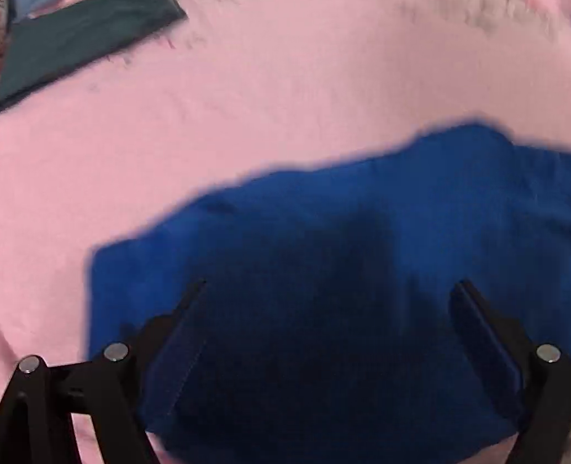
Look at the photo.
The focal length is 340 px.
The distance between the lens and the pink sheet @ (331, 61) is 28cm.
The real-world distance between the pink sheet @ (331, 61) and the folded dark green garment @ (93, 34) is approximately 28cm.
The Euclidean distance from the blue pants @ (386, 227) to point (190, 327) measures 12cm.
Along the camera's viewing axis, point (126, 283) is 16cm out.
The distance separating point (73, 217) and point (558, 203) is roughly 35cm.
The vector from point (477, 46) to point (144, 140) has a length of 36cm.
Relative to the camera, the blue pants @ (386, 227) sits at a depth of 18cm.
